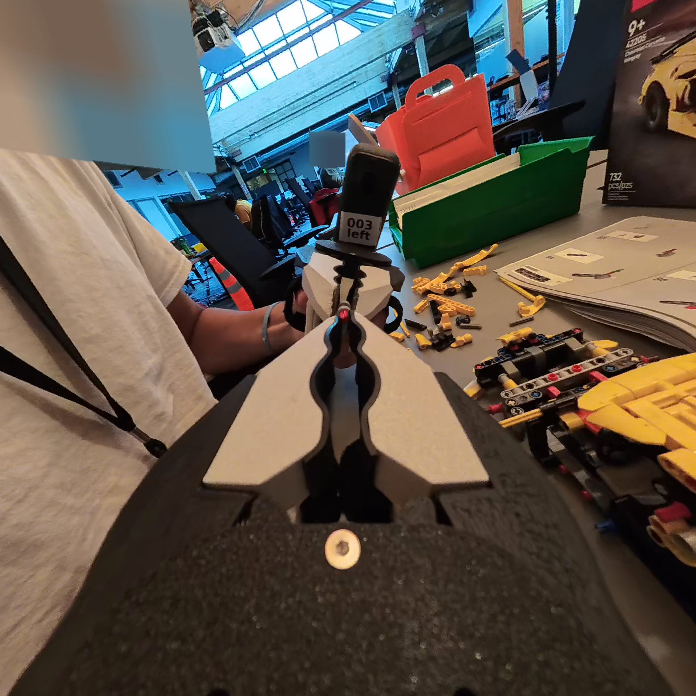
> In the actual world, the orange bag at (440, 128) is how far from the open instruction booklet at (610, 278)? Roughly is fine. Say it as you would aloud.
Eighty-two centimetres
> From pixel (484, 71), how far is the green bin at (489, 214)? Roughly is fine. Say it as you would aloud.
Six hundred fifty-two centimetres
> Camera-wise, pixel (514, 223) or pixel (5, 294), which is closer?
Pixel (5, 294)
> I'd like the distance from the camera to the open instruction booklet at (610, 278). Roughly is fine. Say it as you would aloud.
Twenty-nine centimetres
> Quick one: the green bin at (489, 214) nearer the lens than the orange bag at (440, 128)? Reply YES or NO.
YES
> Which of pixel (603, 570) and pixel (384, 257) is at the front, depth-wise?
Pixel (603, 570)
